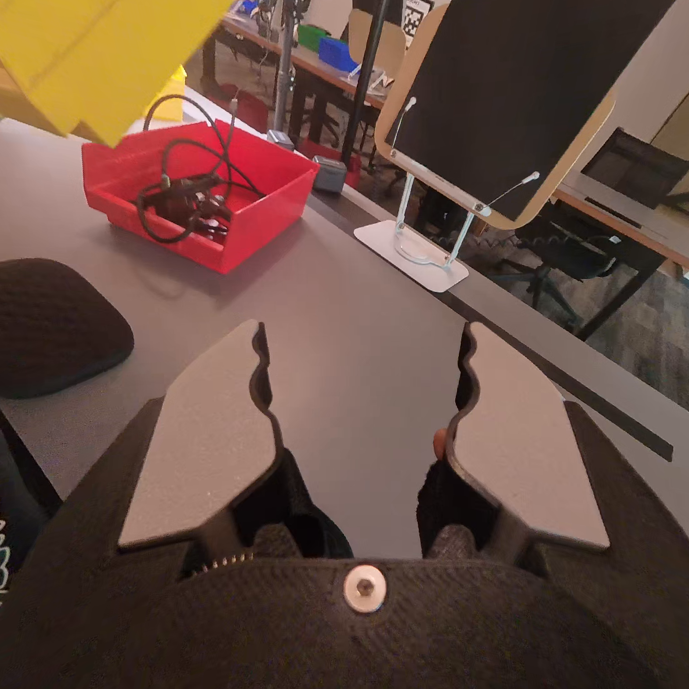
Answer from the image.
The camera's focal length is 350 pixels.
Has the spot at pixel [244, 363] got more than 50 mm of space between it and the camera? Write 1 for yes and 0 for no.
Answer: 1
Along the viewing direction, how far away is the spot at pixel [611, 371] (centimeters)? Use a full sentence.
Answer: The camera sees the spot at pixel [611, 371] at a depth of 63.2 cm.
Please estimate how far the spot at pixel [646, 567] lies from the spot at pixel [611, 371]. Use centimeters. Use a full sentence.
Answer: The distance separating the spot at pixel [646, 567] and the spot at pixel [611, 371] is roughly 73.5 cm.
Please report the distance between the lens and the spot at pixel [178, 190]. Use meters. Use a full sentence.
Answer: Seen from the camera, the spot at pixel [178, 190] lies at a depth of 0.482 m.
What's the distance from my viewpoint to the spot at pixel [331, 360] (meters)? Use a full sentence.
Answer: The distance between the lens and the spot at pixel [331, 360] is 0.460 m.
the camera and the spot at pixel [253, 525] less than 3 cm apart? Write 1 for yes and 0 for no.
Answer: 0
